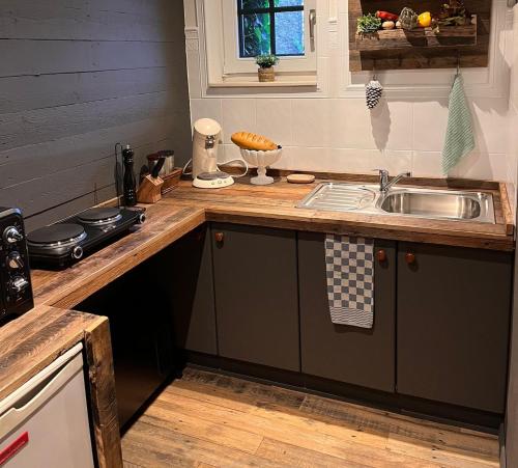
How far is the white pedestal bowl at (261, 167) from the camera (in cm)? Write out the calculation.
Opposite edges: (239, 149), (282, 149)
True span: about 19.9 cm
Apparent span = 282 - 239 = 43 px
Focal length: about 610 px
Depth = focal length * true span / apparent span = 610 * 19.9 / 43 = 282.3 cm
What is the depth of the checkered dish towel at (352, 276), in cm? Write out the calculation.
Opposite edges: (349, 236), (349, 326)
True span: about 35.0 cm
Apparent span = 326 - 236 = 90 px
Depth = focal length * true span / apparent span = 610 * 35.0 / 90 = 237.2 cm
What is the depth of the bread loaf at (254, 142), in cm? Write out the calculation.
Opposite edges: (230, 138), (279, 146)
True span: about 23.0 cm
Apparent span = sqrt((279 - 230)^2 + (146 - 138)^2) = 50 px
Depth = focal length * true span / apparent span = 610 * 23.0 / 50 = 280.6 cm
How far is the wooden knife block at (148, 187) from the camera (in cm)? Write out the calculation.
Opposite edges: (149, 174), (149, 204)
True span: about 12.8 cm
Apparent span = 204 - 174 = 30 px
Depth = focal length * true span / apparent span = 610 * 12.8 / 30 = 260.3 cm
